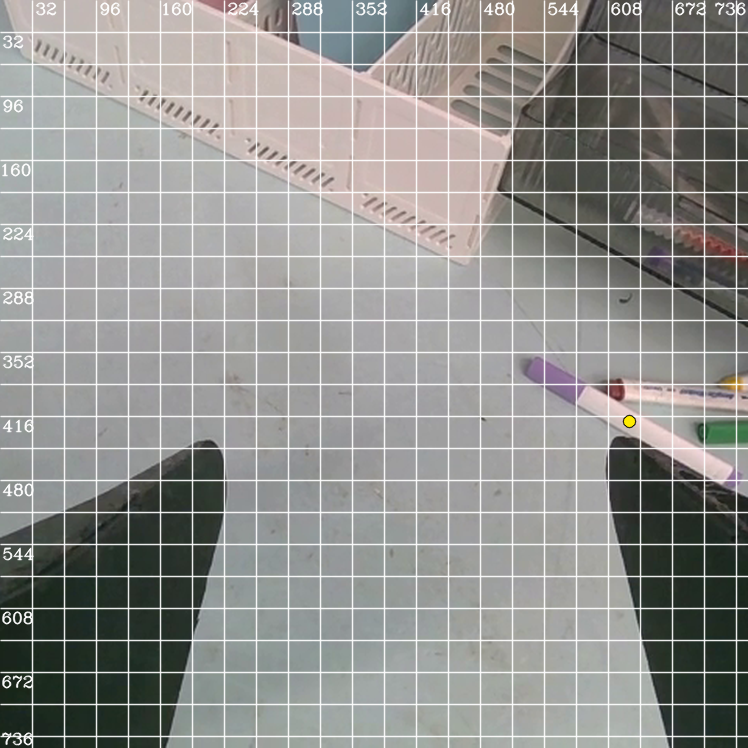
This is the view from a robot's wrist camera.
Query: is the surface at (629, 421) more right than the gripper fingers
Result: yes
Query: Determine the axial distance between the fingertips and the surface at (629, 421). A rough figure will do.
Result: 0.12 m
